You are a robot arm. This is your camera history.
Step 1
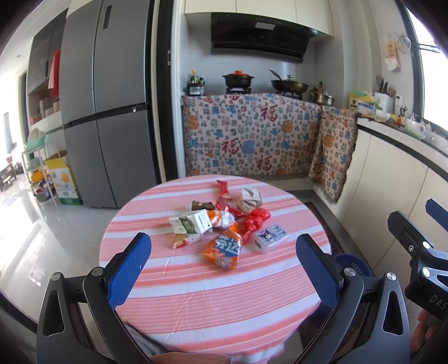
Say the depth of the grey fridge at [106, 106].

~86.7 cm.

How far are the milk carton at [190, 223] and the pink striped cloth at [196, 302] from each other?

~17.9 cm.

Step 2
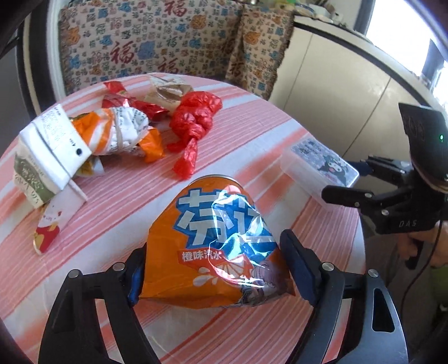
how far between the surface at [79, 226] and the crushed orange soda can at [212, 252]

~13.2 cm.

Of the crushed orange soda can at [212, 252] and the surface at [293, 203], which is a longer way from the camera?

The surface at [293, 203].

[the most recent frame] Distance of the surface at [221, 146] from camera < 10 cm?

No.

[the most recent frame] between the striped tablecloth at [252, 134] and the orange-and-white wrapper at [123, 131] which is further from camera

The striped tablecloth.

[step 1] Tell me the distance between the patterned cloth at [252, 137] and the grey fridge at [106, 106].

~100.5 cm.

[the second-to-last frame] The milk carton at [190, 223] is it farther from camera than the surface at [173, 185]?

No.

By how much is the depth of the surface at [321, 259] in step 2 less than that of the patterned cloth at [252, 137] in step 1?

94.3 cm.

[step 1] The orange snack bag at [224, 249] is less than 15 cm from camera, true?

No.

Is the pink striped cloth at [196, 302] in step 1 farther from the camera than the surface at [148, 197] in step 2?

Yes.

